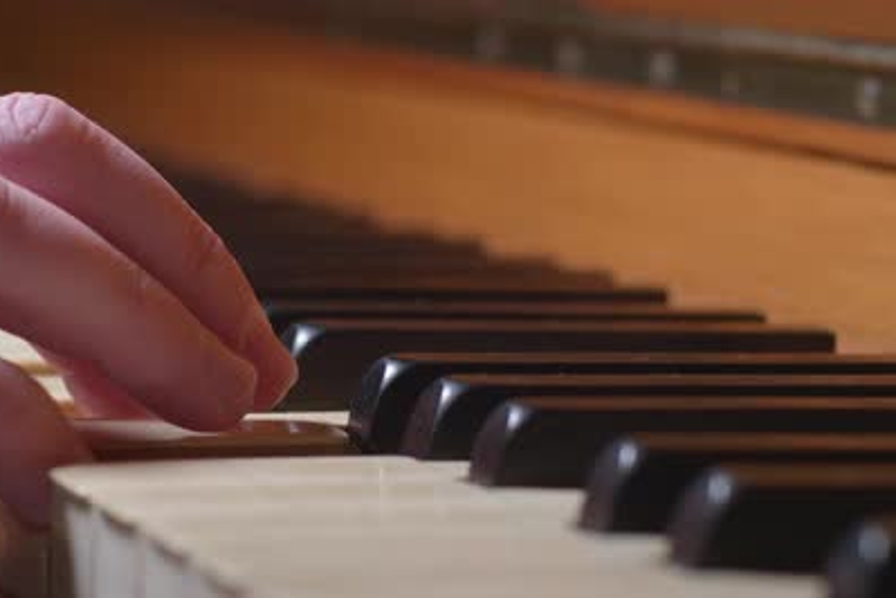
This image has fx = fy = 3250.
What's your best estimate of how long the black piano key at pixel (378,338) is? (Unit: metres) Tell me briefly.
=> close to 0.091 m
